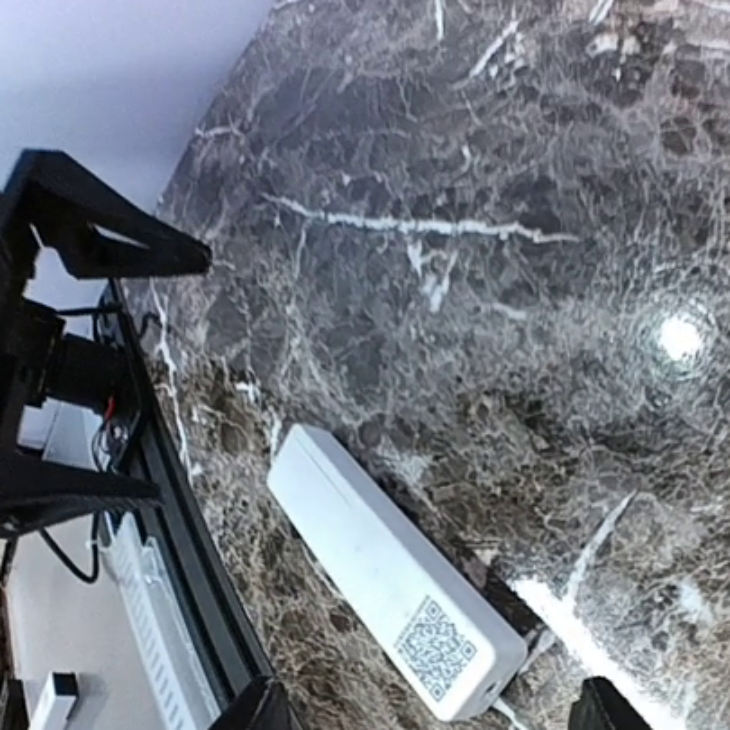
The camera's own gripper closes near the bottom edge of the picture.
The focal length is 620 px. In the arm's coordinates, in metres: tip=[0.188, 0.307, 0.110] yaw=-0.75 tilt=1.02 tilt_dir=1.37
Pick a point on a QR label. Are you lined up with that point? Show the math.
QR label: pixel (433, 646)
Spot straight below the gripper: (652, 660)
Gap right in the image ~ -0.067 m
Gap up in the image ~ 0.007 m
Image right, in the arm's axes = (cos(yaw), sin(yaw)) = (cos(-0.75), sin(-0.75)) = (0.732, -0.682)
Image up, in the arm's axes = (-sin(yaw), cos(yaw)) = (0.682, 0.732)
Move = gap right * image right + gap up * image up = -0.067 * (0.732, -0.682) + 0.007 * (0.682, 0.732) = (-0.044, 0.051) m
Target = tip + move = (0.188, 0.307) + (-0.044, 0.051) = (0.144, 0.358) m
Distance to move = sqrt((-0.044)**2 + 0.051**2) = 0.067 m
Lined up (within 0.02 m)? 0.067 >= 0.02, so no
